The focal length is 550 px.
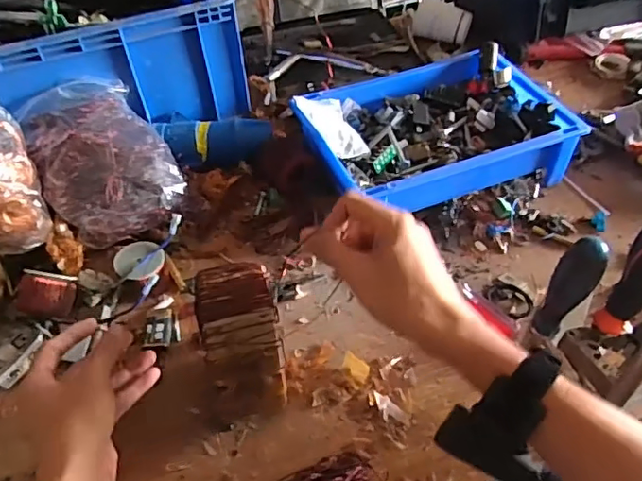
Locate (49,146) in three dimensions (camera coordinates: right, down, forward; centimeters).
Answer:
(-31.1, -10.8, 64.7)

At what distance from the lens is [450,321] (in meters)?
0.358

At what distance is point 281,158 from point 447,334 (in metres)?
0.403

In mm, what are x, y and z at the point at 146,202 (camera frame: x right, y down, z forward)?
(-201, -43, 645)

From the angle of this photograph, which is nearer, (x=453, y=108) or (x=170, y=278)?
(x=170, y=278)

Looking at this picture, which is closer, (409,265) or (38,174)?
(409,265)

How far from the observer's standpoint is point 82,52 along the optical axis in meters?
0.662

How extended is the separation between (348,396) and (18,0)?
0.669 m

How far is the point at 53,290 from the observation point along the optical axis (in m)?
0.574

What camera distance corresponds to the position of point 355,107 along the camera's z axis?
740mm

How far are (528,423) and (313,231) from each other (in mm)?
200

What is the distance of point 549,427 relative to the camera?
33.1cm

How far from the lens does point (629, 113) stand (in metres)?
0.747

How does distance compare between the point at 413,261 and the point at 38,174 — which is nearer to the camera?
the point at 413,261

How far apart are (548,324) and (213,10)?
20.91 inches

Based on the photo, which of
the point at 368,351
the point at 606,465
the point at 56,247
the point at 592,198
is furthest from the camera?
the point at 592,198

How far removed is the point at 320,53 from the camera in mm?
905

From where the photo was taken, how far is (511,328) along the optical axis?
54.8 cm

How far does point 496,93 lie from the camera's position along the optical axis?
733 mm

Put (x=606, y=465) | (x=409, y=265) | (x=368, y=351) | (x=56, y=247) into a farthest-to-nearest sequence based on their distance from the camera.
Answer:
(x=56, y=247), (x=368, y=351), (x=409, y=265), (x=606, y=465)

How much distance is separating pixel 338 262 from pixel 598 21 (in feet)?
2.391

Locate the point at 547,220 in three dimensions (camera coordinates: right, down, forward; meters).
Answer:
(0.276, -0.024, 0.662)

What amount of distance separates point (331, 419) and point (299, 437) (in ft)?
0.112
